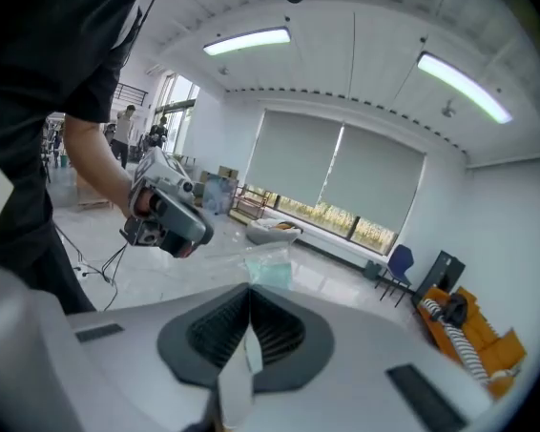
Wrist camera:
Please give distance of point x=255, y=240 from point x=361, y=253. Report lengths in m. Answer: They're about 2.04 m apart.
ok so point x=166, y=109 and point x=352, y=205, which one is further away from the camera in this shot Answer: point x=166, y=109
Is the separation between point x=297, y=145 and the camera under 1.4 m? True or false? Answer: False
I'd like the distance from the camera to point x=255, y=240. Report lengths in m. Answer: Close to 2.41 m.
